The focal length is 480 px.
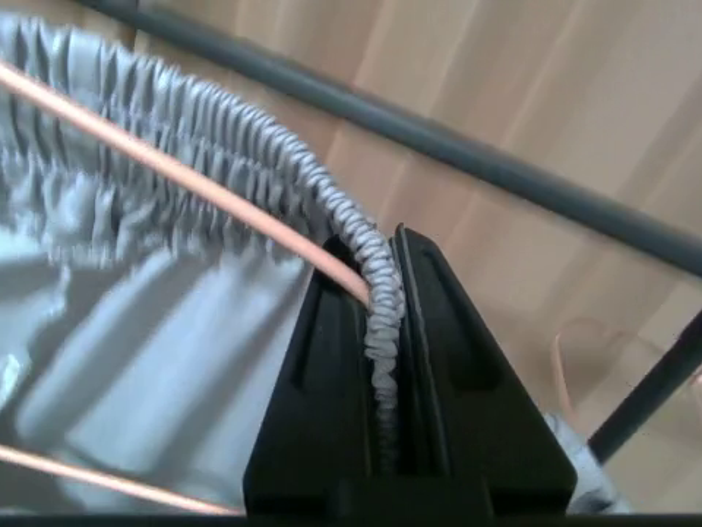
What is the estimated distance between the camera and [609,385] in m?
0.668

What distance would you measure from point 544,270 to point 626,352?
180 mm

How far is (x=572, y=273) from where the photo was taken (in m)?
0.588

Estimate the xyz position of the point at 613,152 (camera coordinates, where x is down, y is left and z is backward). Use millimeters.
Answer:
(-116, -276, -500)

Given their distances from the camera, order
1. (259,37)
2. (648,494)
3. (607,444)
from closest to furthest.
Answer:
(607,444) → (259,37) → (648,494)

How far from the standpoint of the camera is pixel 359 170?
572 millimetres

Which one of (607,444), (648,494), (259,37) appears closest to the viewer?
(607,444)

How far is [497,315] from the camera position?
630 millimetres

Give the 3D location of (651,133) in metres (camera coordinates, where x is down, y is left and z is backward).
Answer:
(-0.132, -0.307, -0.486)

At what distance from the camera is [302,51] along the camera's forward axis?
0.495 metres

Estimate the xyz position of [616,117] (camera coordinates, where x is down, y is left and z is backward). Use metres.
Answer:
(-0.148, -0.270, -0.482)

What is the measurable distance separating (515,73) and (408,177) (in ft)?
0.507

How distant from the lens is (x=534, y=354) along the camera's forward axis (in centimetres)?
65.6

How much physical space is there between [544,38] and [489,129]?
0.099m

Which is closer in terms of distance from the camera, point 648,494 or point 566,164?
point 566,164

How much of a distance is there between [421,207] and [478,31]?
0.196 metres

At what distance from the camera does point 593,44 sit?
1.460 feet

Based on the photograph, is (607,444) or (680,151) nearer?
(607,444)

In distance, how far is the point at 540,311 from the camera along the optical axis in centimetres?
61.8

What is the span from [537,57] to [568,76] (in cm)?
3.7

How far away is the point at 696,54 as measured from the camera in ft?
1.424

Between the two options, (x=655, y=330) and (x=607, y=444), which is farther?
(x=655, y=330)

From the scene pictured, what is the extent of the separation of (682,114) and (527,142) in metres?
0.146
